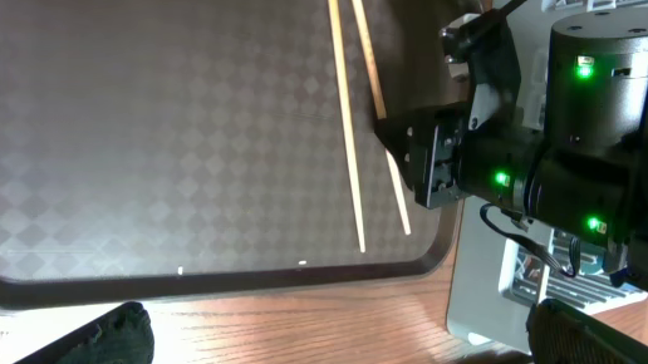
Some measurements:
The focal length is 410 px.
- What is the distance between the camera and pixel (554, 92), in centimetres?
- Close to 20 centimetres.
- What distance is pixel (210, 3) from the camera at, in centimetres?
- Maybe 28 centimetres.
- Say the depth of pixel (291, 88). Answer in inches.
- Roughly 13 inches.
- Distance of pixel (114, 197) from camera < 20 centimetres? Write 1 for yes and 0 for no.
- 0
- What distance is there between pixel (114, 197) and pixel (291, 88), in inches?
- Around 6 inches.
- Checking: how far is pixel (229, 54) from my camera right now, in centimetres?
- Approximately 29 centimetres.
